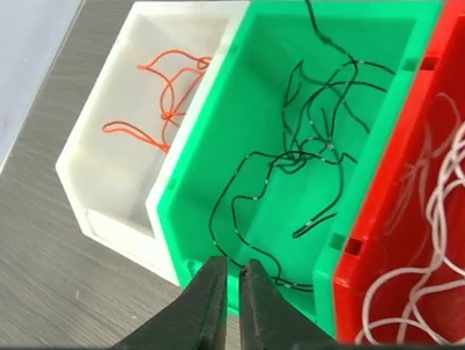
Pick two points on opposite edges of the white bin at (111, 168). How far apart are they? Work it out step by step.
True size: about 18.3 cm
Edge pixels: (110, 248), (173, 3)
Size in pixels = sqrt((173 - 110)^2 + (248 - 3)^2) = 253 px
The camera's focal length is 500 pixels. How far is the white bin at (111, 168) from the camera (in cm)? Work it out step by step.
Distance = focal length * true size / size in pixels = 500 * 18.3 / 253 = 36.2 cm
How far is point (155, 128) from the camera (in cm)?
41.1
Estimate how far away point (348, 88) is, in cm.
31.1
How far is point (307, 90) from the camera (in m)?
0.341
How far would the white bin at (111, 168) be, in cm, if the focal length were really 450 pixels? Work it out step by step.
Distance = focal length * true size / size in pixels = 450 * 18.3 / 253 = 32.5 cm
